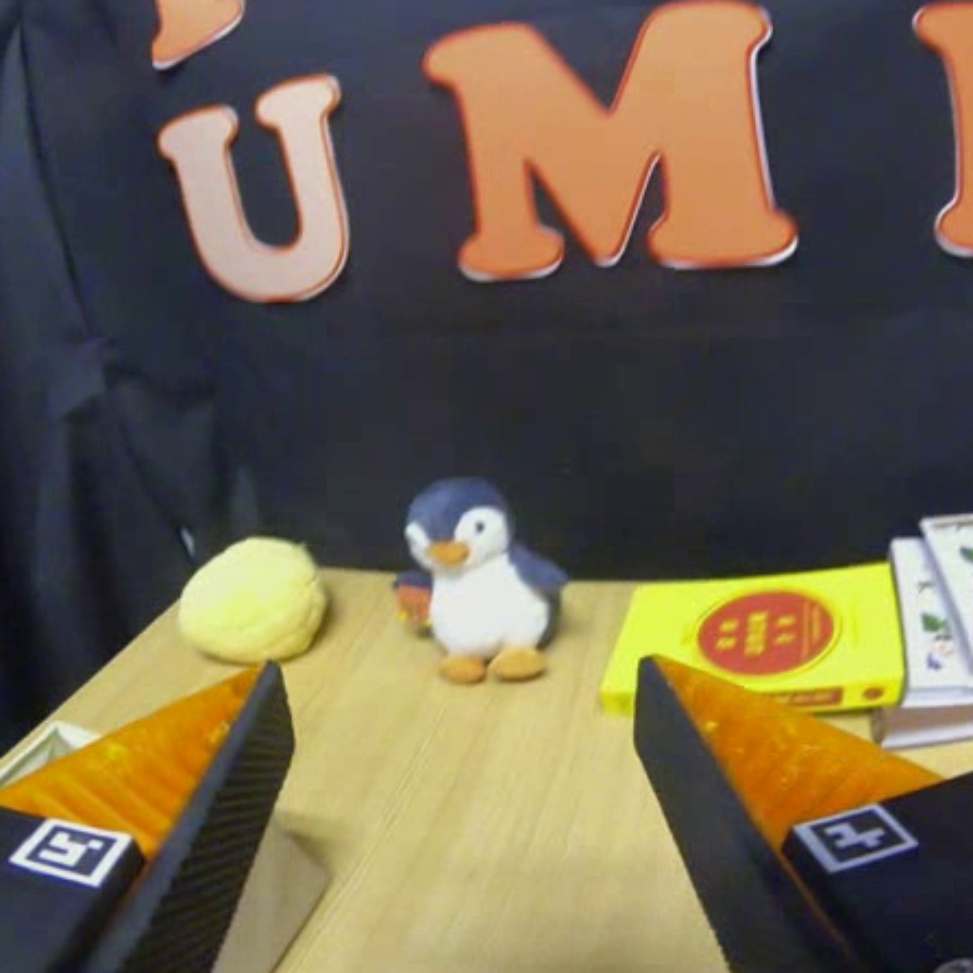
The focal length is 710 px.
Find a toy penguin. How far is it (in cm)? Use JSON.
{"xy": [475, 584], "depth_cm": 64.4}
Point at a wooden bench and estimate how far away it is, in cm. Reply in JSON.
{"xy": [519, 854], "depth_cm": 41.6}
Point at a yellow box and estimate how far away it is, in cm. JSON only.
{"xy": [760, 638], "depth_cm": 53.4}
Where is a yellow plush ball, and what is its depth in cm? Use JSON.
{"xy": [253, 599], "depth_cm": 68.6}
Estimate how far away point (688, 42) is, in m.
0.608
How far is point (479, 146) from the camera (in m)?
0.740
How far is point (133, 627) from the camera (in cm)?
111.9
